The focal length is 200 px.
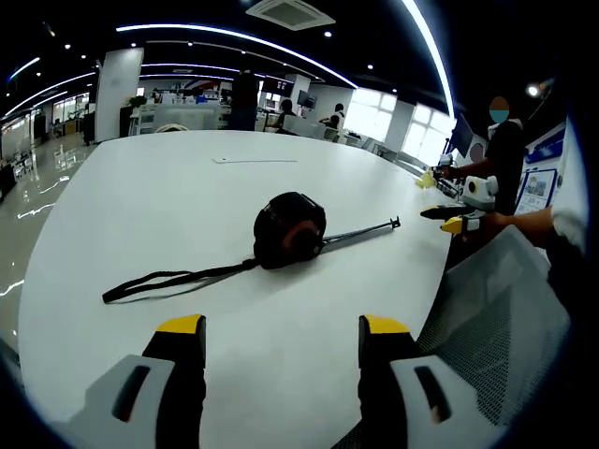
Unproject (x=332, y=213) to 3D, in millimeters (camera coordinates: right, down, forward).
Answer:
(85, -31, 397)

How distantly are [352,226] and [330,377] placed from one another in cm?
28.5

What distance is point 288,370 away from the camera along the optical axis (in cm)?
13.4

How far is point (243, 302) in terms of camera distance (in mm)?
184

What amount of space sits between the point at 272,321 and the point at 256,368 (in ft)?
0.168

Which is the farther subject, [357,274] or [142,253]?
[357,274]

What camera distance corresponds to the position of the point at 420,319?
0.204 meters

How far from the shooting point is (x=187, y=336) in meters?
0.073

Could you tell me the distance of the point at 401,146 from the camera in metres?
4.822

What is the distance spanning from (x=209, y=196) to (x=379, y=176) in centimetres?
84.5

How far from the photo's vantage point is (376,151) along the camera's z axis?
499.8cm

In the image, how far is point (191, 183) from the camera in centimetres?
36.6

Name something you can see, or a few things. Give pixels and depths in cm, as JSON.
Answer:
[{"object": "case", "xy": [291, 229], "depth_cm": 20.3}]

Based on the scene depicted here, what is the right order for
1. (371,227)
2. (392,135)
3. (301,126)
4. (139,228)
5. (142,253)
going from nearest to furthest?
(142,253), (139,228), (371,227), (301,126), (392,135)

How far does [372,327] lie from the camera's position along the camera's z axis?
0.088 m

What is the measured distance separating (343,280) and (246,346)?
0.148 m

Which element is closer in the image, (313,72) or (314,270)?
(314,270)

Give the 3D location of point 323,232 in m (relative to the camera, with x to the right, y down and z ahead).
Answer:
(0.040, 0.005, 0.242)
